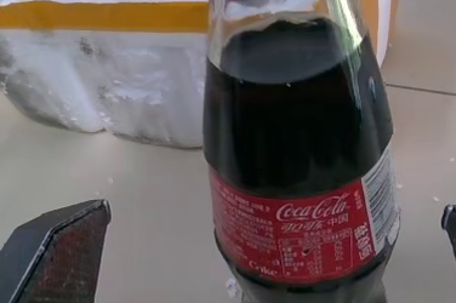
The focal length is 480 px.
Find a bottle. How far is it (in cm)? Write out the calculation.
Location: (301, 181)
Edge pixels: (204, 145), (393, 131)
Size in the image = sqrt((393 - 204)**2 + (145 - 131)**2) = 190 px
True size ~ 4.9 cm
Depth = focal length * true size / size in the image = 480 * 4.9 / 190 = 12.4 cm
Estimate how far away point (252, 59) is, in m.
0.108
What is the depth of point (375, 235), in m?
0.132
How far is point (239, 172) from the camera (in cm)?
12.1
